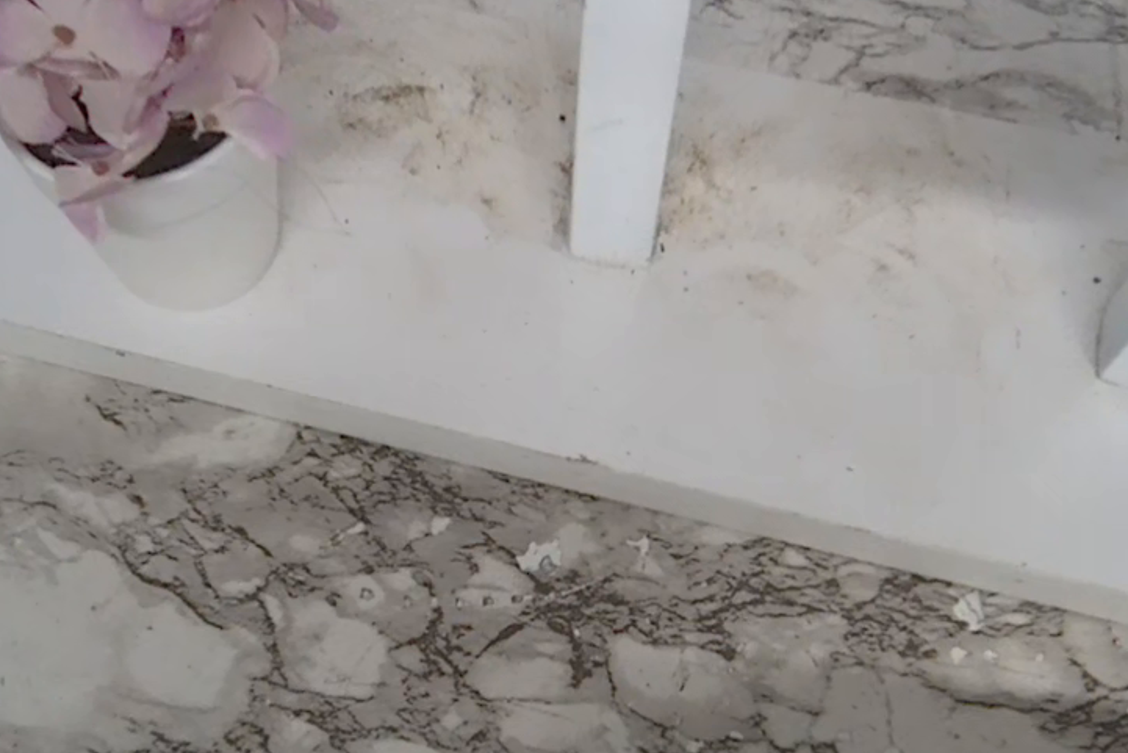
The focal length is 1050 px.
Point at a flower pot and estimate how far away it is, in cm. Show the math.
Pixel: (183, 227)
Edges: (113, 270), (279, 197)
Span in pixels = √((279 − 113)² + (270 − 197)²) = 181 px
Real span ≈ 4.8 cm
Depth = focal length × real span ÷ span in pixels = 1050 × 4.8 ÷ 181 = 27.8 cm
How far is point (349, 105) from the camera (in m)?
0.34
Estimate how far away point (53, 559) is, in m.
0.29
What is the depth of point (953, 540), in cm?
28.4
